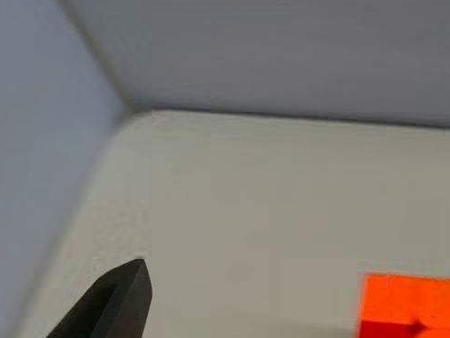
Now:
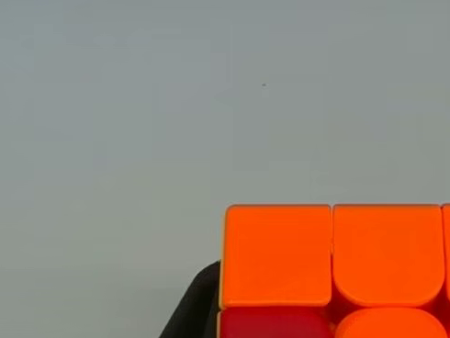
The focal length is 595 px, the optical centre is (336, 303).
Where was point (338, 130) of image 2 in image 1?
[401, 237]
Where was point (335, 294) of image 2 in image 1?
[415, 320]
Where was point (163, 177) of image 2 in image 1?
[285, 261]
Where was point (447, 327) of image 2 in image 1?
out of view
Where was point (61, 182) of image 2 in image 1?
[216, 260]
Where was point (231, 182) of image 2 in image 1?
[331, 266]
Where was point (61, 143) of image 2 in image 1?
[216, 236]
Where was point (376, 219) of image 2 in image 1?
[437, 285]
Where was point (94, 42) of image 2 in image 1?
[239, 172]
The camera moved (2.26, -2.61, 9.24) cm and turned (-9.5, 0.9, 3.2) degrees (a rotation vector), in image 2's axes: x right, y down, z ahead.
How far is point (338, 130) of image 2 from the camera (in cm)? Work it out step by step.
In image 1: (401, 237)
Lens distortion: small
With the camera's turn undone = (401, 237) rotated by (9.5, -0.9, -3.2) degrees = (387, 131)
Disparity in x = 387 - 338 = 49 px
Pixels from centre = 387 - 336 = 51 px
Depth = (focal length * move right - pixels from centre * move ahead) / disparity = (595 * 2.26 - 51 * 9.24) / 49 = (1344.7 - 471.24) / 49 = 873.46 / 49 = 17.8 cm
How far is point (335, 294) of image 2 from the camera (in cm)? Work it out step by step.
In image 1: (415, 320)
Lens distortion: small
With the camera's turn undone = (415, 320) rotated by (9.5, -0.9, -3.2) degrees = (404, 217)
Disparity in y = 217 - 294 = -77 px
Pixels from centre = 217 - 303 = -86 px
Depth = (focal length * move down - pixels from centre * move ahead) / disparity = (595 * (-2.61) - (-86) * 9.24) / (-77) = (-1552.95 - (-794.64)) / (-77) = -758.31 / (-77) = 9.8 cm
